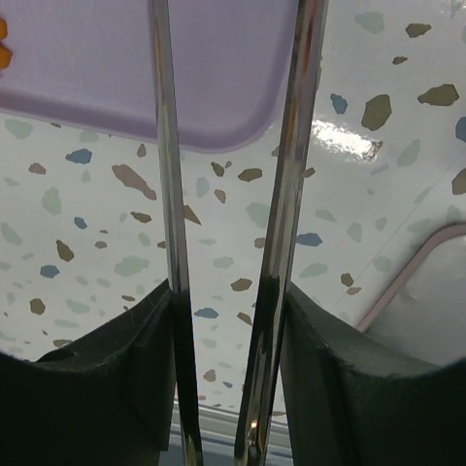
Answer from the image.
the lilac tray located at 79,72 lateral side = Left.
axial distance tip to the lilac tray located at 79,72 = 10.1 centimetres.
